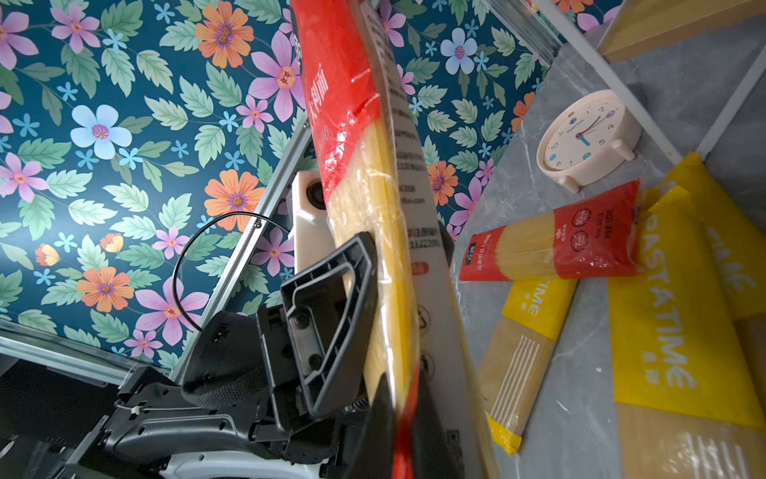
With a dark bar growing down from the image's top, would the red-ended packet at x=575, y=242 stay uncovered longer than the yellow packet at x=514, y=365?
no
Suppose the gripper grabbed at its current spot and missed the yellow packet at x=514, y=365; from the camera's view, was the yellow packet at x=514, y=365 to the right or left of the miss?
right
